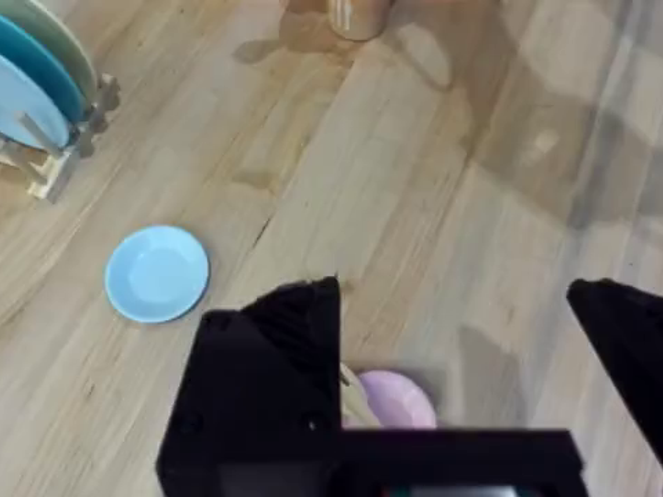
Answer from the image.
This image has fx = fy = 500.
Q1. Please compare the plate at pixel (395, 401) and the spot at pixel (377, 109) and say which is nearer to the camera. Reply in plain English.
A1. The plate at pixel (395, 401) sits closer.

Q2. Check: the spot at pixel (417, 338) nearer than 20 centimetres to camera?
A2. No.

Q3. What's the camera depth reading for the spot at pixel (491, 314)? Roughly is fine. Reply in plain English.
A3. 40 centimetres.

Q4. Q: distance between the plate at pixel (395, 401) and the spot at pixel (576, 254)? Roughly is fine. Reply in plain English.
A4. Straight line: 19 centimetres.

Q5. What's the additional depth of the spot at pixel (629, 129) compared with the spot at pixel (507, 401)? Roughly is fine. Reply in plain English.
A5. About 8 centimetres further away.

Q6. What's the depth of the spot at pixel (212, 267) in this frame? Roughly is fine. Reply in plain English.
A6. Somewhere near 41 centimetres.

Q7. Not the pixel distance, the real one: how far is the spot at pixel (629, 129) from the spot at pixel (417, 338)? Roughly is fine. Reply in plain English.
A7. They're about 28 centimetres apart.

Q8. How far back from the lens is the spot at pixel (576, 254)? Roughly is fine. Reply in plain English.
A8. About 41 centimetres.

